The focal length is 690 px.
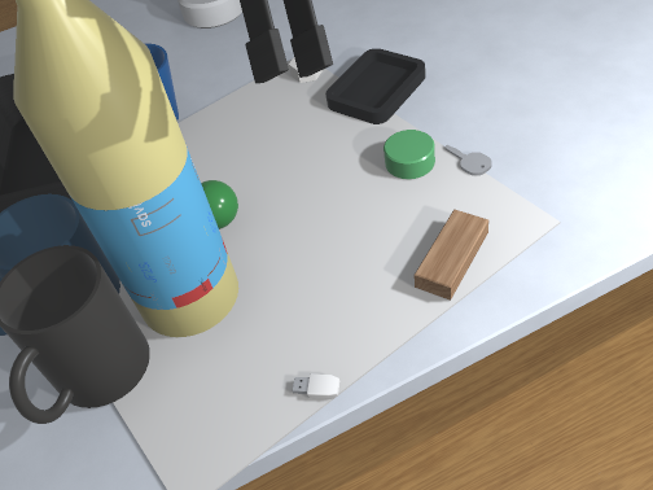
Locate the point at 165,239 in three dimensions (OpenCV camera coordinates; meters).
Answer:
(-0.115, -0.004, 0.490)

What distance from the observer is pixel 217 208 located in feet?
2.028

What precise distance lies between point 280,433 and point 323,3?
59.9 cm

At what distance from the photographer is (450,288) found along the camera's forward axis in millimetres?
548

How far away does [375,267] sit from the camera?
0.594 meters

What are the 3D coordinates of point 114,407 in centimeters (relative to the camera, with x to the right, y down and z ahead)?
(-16.7, 12.8, 54.3)

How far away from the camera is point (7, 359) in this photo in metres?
0.588

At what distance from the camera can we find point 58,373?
504 millimetres

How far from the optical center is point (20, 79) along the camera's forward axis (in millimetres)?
404

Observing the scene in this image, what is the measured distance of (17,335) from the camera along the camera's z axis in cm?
46.8

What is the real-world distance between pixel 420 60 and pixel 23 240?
0.445 m

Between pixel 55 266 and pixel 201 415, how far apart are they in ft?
0.524

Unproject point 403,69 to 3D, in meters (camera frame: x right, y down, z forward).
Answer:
(0.086, -0.197, 0.769)

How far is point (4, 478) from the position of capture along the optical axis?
1.692 ft

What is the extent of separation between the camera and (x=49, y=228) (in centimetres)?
60.5
